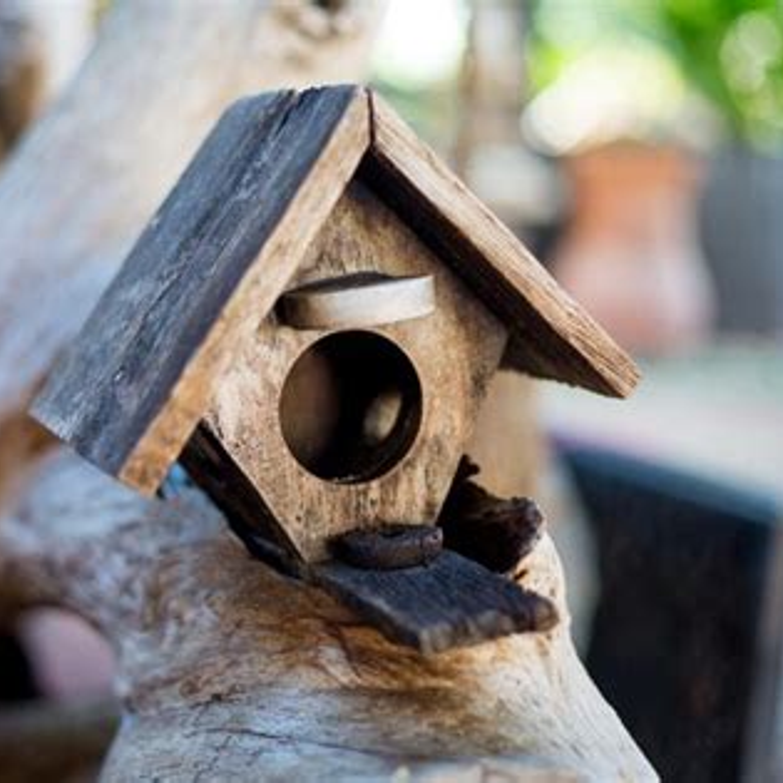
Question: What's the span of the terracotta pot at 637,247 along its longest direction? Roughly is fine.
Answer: 35 cm

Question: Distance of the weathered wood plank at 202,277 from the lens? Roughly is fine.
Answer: 63 cm

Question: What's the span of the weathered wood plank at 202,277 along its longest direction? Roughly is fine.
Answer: 13 cm

